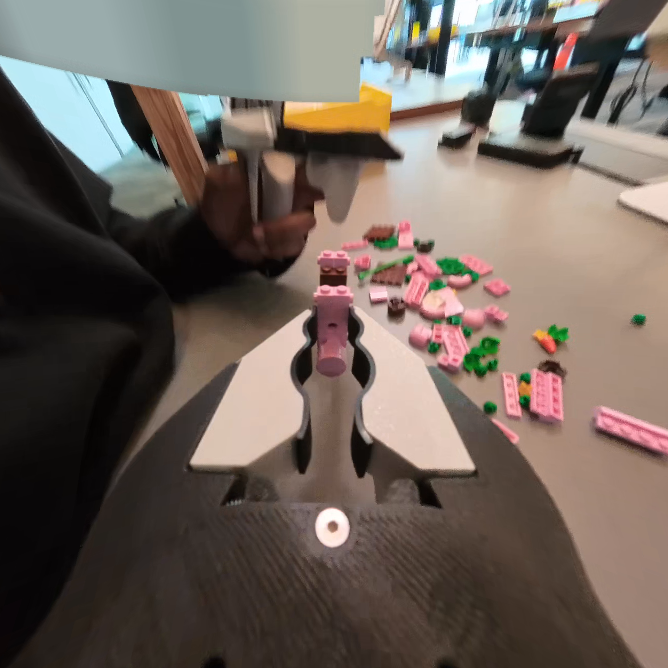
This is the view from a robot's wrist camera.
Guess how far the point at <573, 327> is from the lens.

Approx. 219 millimeters.

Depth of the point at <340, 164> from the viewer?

Approx. 198 millimeters.

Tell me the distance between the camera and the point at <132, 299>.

Approx. 225 millimeters.

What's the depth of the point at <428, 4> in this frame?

Approx. 3459 millimeters.

